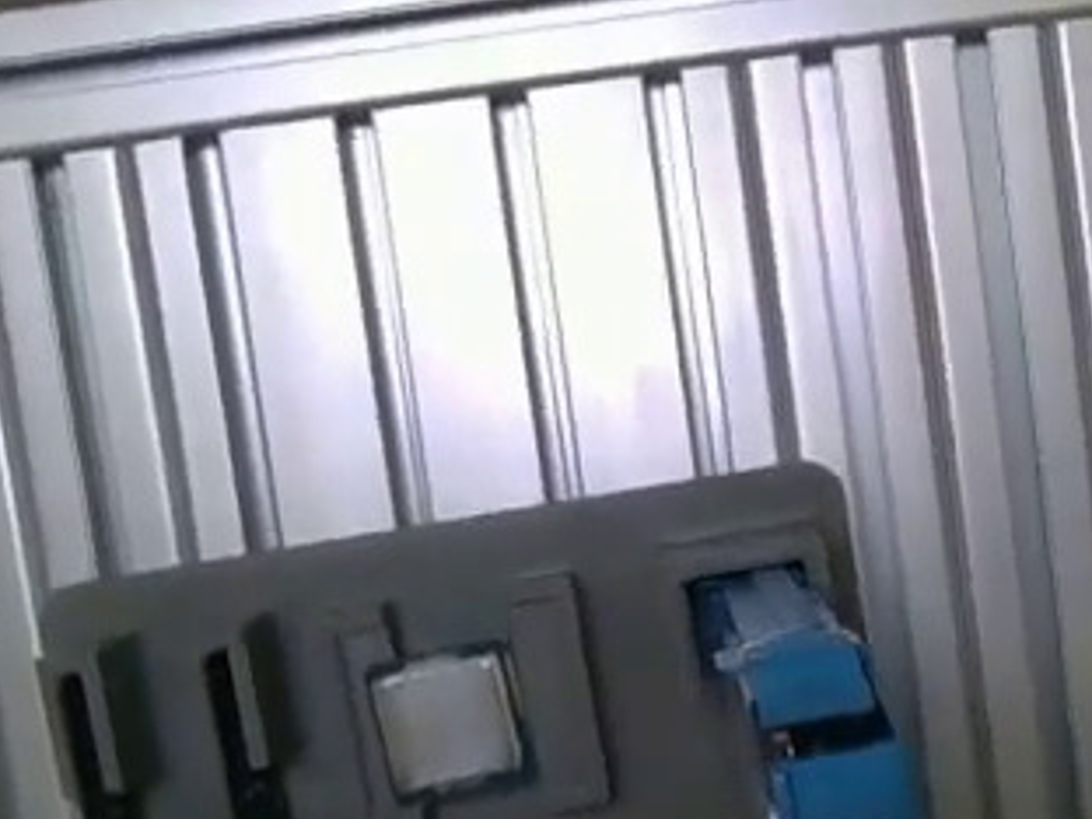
the square chip est. width (cm): 3.5
the square chip depth (from camera) (cm): 34.0
the disk range from camera (cm): 19.8
